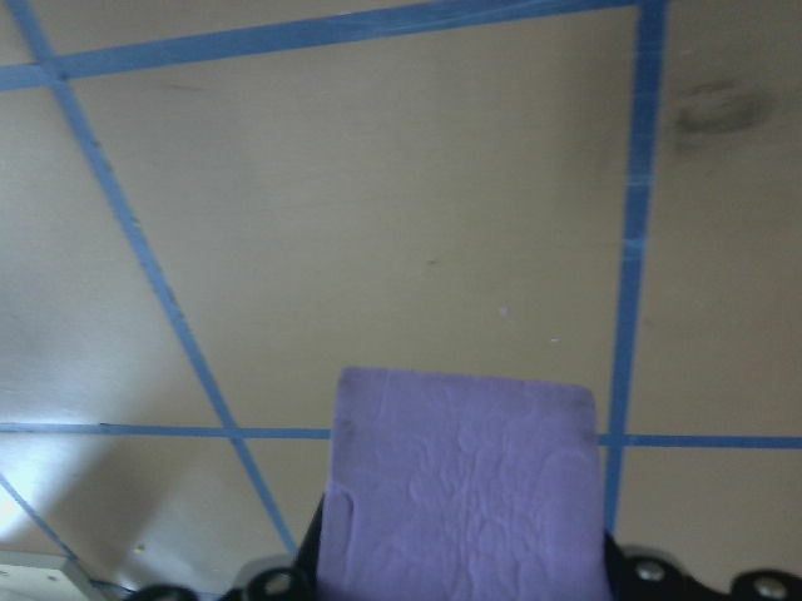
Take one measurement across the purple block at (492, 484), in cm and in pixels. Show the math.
Physical span ≈ 5.5 cm
Opposite edges: (327, 484), (602, 484)
Apparent span = 602 - 327 = 275 px
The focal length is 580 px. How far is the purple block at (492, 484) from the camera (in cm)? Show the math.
Depth = focal length * physical span / apparent span = 580 * 5.5 / 275 = 11.6 cm
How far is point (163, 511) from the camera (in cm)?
46.9
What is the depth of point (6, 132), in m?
0.268
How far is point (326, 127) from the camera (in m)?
0.244
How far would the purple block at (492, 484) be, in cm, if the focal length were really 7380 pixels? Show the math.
Depth = focal length * physical span / apparent span = 7380 * 5.5 / 275 = 147.6 cm
